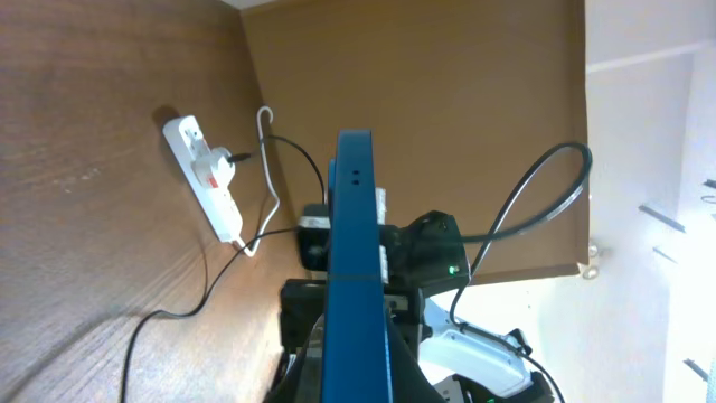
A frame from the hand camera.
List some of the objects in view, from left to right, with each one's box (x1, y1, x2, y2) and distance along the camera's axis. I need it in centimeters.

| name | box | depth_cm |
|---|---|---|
| white power strip | [162, 115, 243, 243] | 50.7 |
| white plug adapter | [192, 148, 235, 189] | 51.2 |
| brown cardboard panel | [244, 0, 588, 273] | 89.8 |

